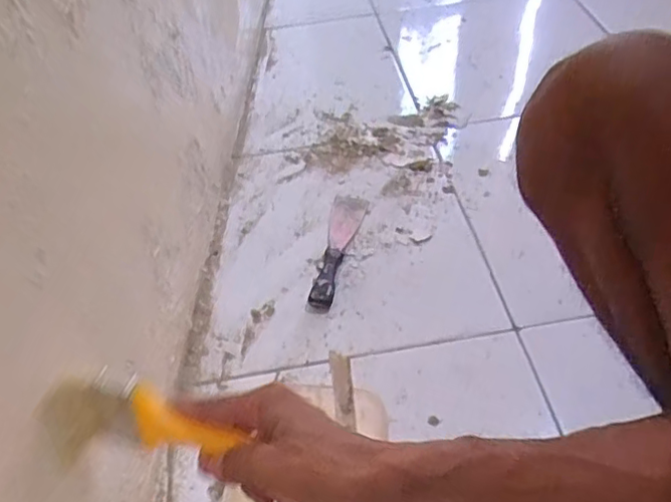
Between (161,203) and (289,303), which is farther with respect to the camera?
(289,303)

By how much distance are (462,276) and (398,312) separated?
98 mm

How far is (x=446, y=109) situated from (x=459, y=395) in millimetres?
540

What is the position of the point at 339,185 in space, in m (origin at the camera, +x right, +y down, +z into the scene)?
(0.005, -0.098, 0.940)

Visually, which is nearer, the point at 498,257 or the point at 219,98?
the point at 498,257

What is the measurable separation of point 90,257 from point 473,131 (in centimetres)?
68.7

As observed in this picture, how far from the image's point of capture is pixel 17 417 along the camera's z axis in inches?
15.45

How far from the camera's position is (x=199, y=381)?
72.0 cm

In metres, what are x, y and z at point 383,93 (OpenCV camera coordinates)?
(0.084, -0.276, 1.103)

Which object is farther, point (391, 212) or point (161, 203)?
point (391, 212)

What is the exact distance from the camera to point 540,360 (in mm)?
713

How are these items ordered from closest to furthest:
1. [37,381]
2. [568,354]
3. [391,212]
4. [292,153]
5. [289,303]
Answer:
[37,381]
[568,354]
[289,303]
[391,212]
[292,153]

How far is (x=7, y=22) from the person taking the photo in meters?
0.397

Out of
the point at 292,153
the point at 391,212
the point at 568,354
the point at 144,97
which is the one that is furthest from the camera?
the point at 292,153

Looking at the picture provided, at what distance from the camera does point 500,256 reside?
0.809 m

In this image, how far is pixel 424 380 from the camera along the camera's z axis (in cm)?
70.5

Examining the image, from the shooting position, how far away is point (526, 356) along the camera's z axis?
2.351ft

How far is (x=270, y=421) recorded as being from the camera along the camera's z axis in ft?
1.262

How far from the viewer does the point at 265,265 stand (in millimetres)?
838

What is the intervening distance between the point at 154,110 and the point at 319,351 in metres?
0.325

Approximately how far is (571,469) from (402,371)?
0.368 metres

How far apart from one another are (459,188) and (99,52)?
0.551 metres

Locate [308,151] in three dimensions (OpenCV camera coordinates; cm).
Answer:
(-4.3, -16.1, 101.2)
